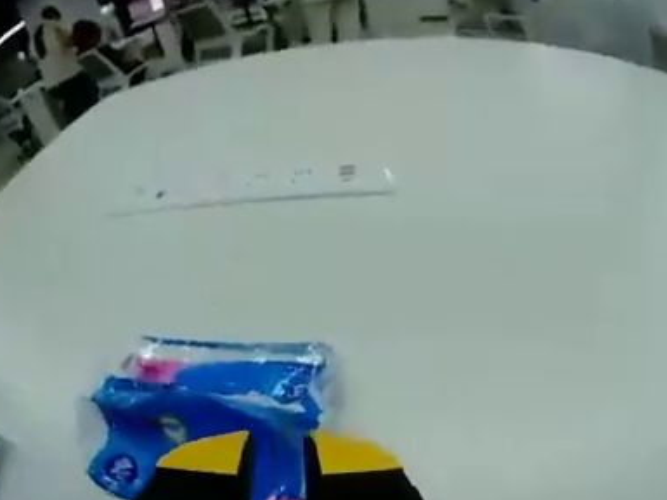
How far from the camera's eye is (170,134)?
492mm

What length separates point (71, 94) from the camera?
7.777 ft

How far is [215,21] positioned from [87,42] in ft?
3.11

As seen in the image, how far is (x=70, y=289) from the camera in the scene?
0.888 ft

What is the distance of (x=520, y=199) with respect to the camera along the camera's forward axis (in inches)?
11.26

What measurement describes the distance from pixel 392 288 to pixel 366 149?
184 mm

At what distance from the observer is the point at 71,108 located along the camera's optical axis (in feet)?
8.12

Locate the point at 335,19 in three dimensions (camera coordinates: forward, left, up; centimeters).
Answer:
(227.7, -8.1, 165.6)

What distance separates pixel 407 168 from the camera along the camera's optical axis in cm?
33.5

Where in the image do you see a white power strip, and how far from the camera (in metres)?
[253, 187], 0.344 metres

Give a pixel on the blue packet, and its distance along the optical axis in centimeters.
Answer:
(201, 409), 16.3 centimeters

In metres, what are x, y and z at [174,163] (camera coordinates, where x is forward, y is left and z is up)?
(0.415, 0.194, 0.110)

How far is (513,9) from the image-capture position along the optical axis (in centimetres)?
225.5

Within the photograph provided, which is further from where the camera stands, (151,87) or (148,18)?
(148,18)

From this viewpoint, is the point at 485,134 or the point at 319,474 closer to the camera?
the point at 319,474

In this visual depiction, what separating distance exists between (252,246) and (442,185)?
0.562 feet

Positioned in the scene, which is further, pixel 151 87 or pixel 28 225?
pixel 151 87

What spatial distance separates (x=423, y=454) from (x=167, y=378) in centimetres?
14.1

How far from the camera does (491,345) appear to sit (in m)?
0.20
